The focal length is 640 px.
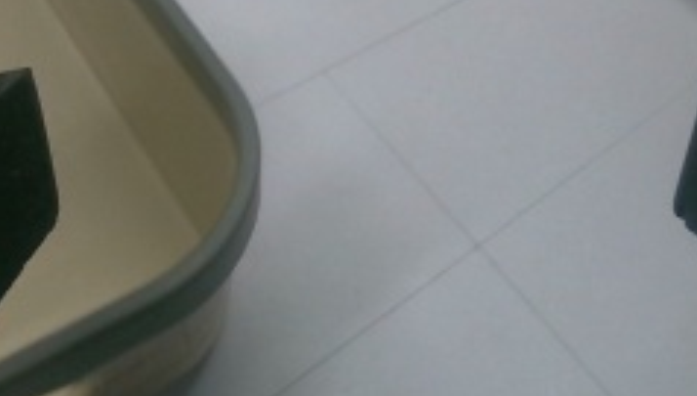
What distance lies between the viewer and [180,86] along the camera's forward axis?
159 millimetres

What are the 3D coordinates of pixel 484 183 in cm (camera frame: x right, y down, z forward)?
(5.1, -0.6, 24.0)

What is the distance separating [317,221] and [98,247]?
0.074m

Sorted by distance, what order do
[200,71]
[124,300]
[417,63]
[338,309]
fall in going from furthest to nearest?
[417,63], [338,309], [200,71], [124,300]

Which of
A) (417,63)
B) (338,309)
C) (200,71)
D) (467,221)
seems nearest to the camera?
(200,71)

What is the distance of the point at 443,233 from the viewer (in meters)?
0.228

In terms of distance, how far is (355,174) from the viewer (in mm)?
235

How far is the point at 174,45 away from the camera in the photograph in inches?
5.95

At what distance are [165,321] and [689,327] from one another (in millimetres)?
183

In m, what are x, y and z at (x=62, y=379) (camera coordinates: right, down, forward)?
(-0.052, 0.033, 0.116)

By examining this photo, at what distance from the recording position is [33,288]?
0.200 meters

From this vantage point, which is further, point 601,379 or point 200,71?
point 601,379

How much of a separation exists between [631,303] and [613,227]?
0.029 meters

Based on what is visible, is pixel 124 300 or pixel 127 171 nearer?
pixel 124 300

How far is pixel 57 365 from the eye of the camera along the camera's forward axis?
111 mm

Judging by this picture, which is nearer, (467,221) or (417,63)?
(467,221)

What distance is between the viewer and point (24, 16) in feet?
0.815

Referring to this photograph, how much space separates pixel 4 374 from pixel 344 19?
0.668ft

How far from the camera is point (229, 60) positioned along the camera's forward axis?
0.827ft

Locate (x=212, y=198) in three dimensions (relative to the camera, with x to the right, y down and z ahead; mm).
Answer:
(-39, 0, 182)

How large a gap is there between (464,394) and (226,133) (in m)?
0.115

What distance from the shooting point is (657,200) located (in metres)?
0.247

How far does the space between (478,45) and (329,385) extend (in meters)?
0.156
